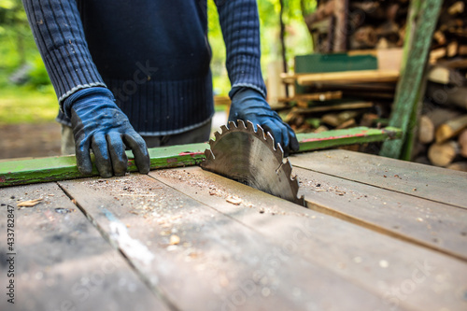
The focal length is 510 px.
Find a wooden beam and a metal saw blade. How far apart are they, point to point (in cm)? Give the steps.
Wooden beam: at (348, 77), depth ≈ 226.6 cm
Metal saw blade: at (251, 161), depth ≈ 87.5 cm
Gap across the image ≈ 59.7 cm
Depth gap = 226.6 - 87.5 = 139.1 cm
Total distance = √(gap across the image² + depth gap²) = √(59.7² + 139.1²) = 151.4 cm
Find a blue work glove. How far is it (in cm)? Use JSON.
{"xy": [104, 134], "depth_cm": 94.9}
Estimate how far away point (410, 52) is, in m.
2.094
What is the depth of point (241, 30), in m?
1.233
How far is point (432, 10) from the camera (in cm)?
201.1
